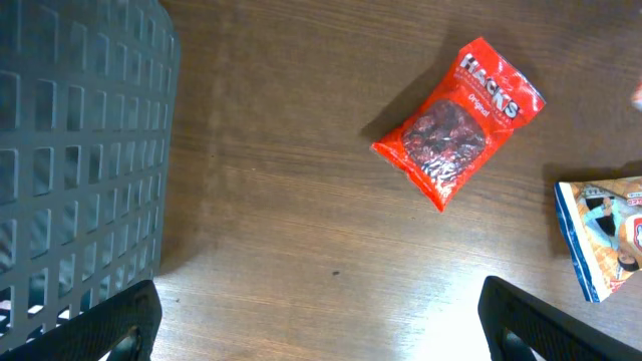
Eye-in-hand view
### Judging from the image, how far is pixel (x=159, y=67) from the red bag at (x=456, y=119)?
roughly 0.308 m

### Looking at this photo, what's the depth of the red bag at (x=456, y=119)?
roughly 0.348 m

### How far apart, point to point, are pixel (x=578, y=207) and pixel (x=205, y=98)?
roughly 0.442 m

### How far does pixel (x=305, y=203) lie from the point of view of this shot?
roughly 0.396 m

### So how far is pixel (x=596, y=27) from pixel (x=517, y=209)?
roughly 0.223 m

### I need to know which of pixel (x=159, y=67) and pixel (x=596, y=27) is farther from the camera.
pixel (x=596, y=27)

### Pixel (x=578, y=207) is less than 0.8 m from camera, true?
yes

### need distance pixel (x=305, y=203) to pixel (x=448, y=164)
roughly 0.170 m

